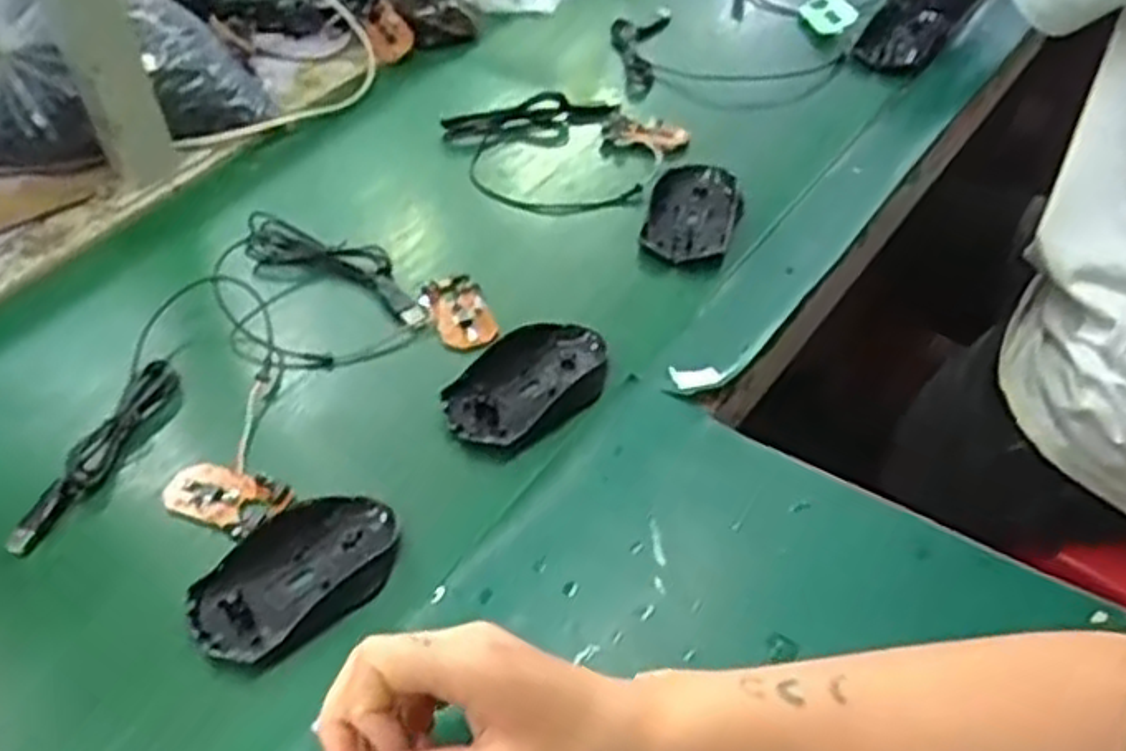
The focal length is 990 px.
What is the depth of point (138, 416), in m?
0.608
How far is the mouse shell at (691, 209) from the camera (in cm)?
73.7
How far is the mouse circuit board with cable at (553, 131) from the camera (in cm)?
81.8
